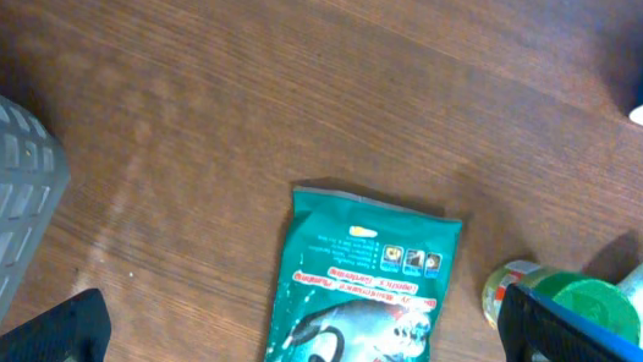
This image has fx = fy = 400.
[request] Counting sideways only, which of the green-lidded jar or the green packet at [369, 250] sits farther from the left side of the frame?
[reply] The green-lidded jar.
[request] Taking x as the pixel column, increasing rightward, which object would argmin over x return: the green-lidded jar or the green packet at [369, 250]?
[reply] The green packet.
